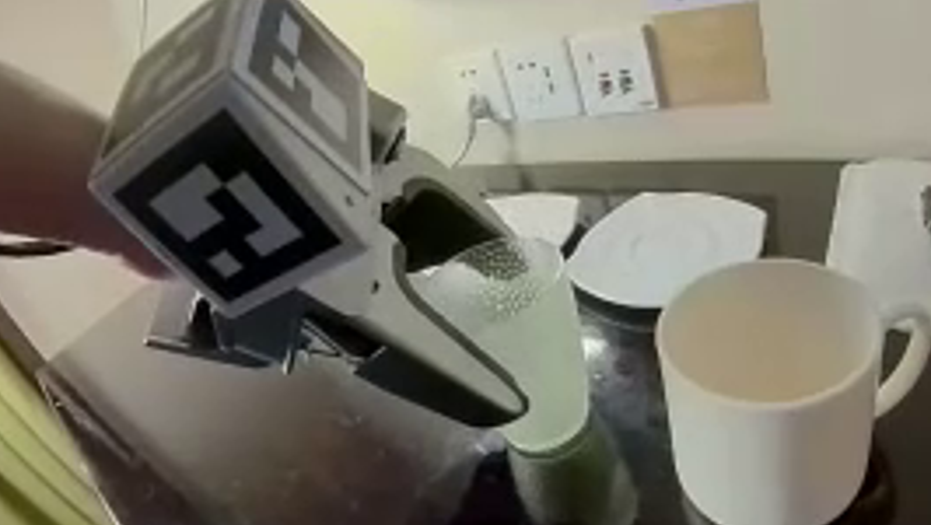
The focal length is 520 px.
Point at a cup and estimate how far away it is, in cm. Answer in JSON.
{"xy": [523, 341], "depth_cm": 23.0}
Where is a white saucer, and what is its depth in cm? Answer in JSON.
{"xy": [649, 246], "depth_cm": 40.1}
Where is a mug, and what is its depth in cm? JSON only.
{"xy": [771, 348], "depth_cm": 21.7}
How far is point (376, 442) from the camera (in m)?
0.319
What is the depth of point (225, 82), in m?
0.116
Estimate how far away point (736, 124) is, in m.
0.490
